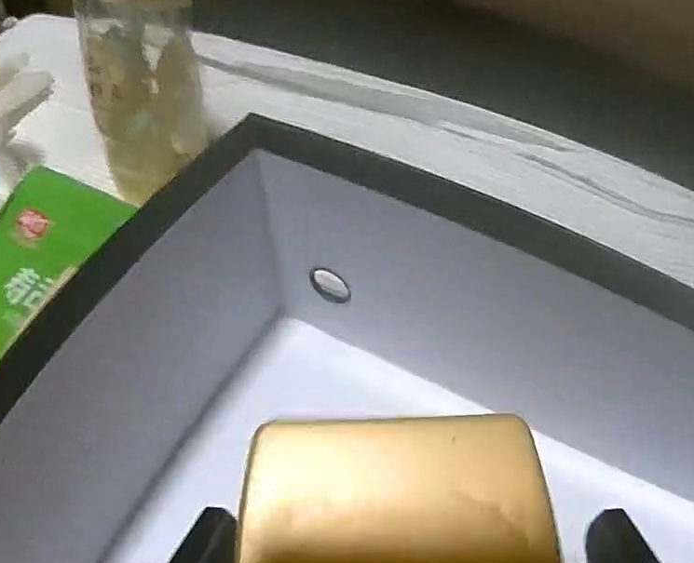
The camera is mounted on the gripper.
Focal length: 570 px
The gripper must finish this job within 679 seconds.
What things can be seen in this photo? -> There is an open box with a dark rim, a smooth gold-coloured object, black gripper tips, a green packet and a clear jar or bottle on a pale surface.
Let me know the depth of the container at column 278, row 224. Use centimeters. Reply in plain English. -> The camera is separated from the container at column 278, row 224 by 23.8 cm.
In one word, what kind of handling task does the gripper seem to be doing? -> Pick-and-place
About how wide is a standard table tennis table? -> A standard table tennis table is about 1.5 metres wide.
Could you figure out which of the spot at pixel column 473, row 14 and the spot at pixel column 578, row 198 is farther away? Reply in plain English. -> As for the spot at pixel column 473, row 14 and the spot at pixel column 578, row 198, the farther away is the spot at pixel column 473, row 14.
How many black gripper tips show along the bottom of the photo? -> Two black tips.
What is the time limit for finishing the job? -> The job must be finished within 679 seconds.
